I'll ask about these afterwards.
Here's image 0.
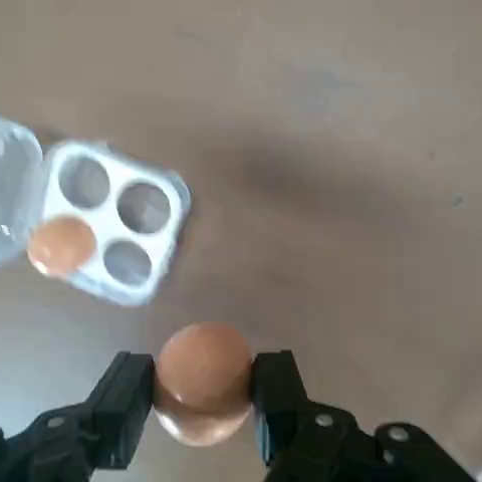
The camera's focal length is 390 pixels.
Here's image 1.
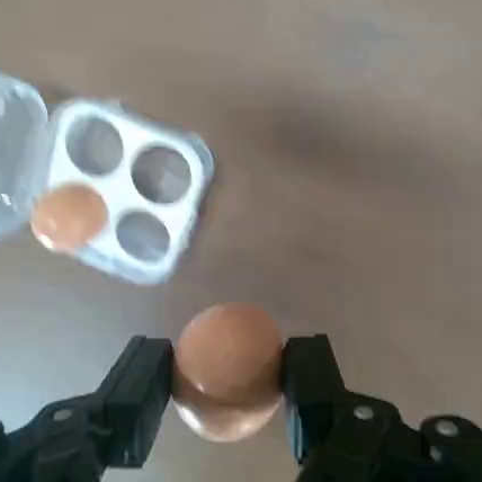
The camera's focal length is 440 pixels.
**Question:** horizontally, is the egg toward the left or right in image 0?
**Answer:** Left

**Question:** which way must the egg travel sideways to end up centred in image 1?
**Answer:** Right

